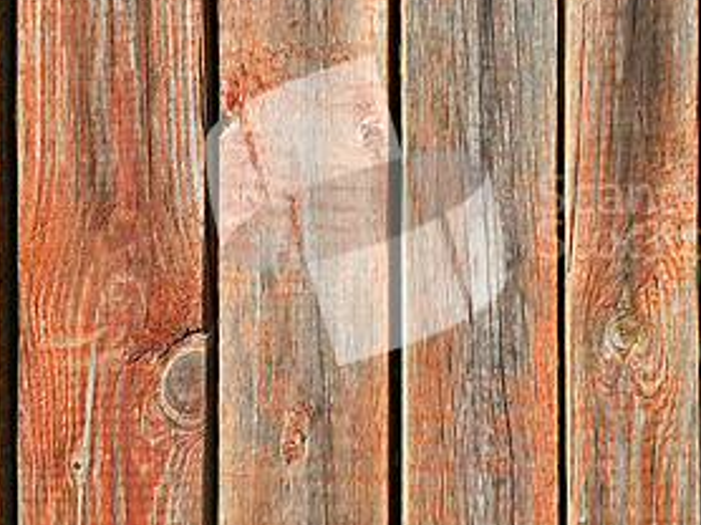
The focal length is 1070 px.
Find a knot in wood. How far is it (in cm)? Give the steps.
Position in the image: (185, 387)
Edges: (182, 425), (187, 349)
Span in pixels = sqrt((187 - 182)^2 + (425 - 349)^2) = 76 px
Real span: about 4.6 cm
Depth = focal length * real span / span in pixels = 1070 * 4.6 / 76 = 64.8 cm
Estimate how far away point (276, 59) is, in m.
0.646
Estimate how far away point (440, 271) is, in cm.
65.0
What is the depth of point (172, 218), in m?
0.646
